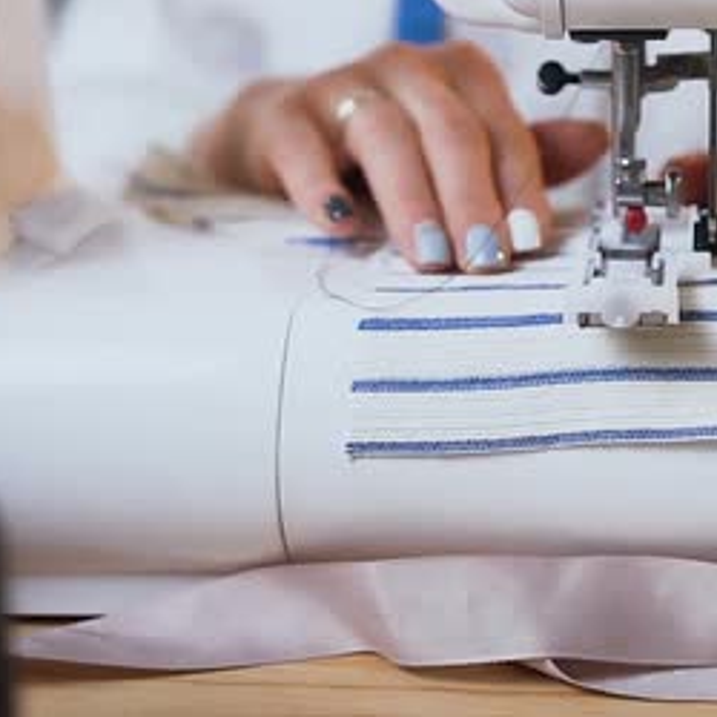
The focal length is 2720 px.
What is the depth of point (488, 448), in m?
0.47
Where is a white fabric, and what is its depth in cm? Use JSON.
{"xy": [623, 374], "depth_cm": 46.7}
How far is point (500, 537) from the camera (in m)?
0.47
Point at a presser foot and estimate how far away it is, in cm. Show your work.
Pixel: (635, 273)
Edges: (569, 322), (701, 222)
Size in pixels = sqrt((701 - 569)**2 + (322 - 222)**2) = 166 px
Actual size ~ 2.9 cm
Depth = focal length * actual size / size in pixels = 2720 * 2.9 / 166 = 47.5 cm
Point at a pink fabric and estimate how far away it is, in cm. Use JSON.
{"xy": [552, 626], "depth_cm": 46.3}
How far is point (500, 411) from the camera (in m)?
0.47
